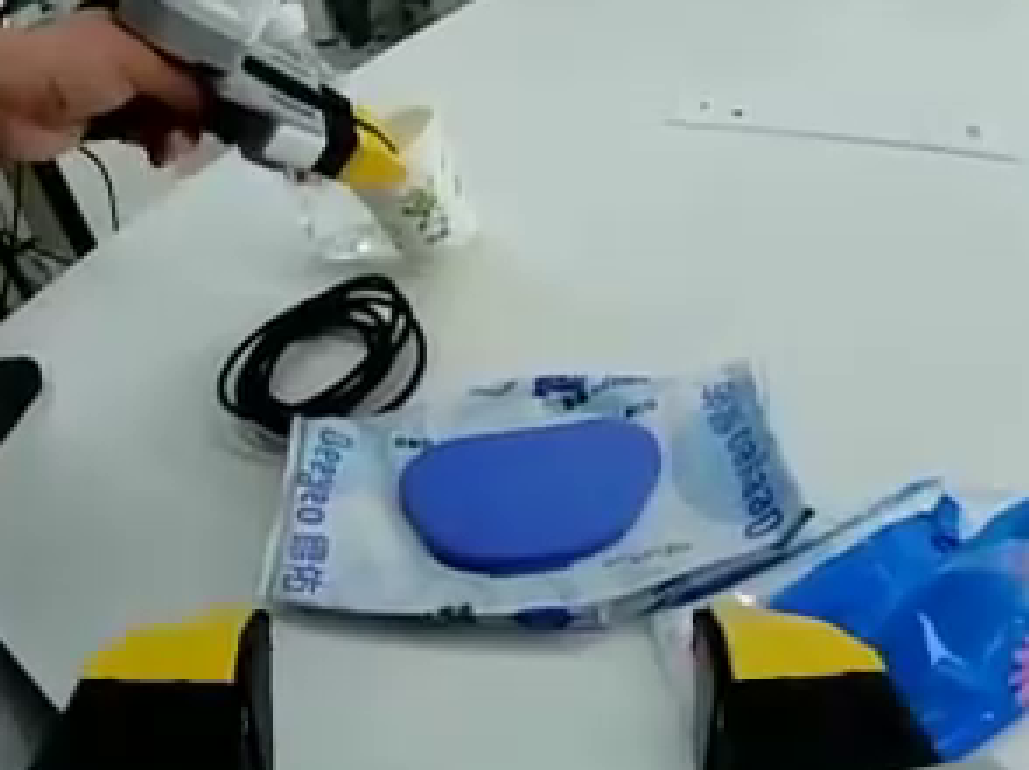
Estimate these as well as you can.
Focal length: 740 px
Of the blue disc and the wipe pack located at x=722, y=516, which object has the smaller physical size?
the blue disc
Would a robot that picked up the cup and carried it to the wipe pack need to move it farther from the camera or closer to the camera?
closer
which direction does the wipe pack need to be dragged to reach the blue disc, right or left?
left
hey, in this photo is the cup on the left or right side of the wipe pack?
left
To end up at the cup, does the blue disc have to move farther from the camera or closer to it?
farther
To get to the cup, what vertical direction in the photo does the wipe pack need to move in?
up
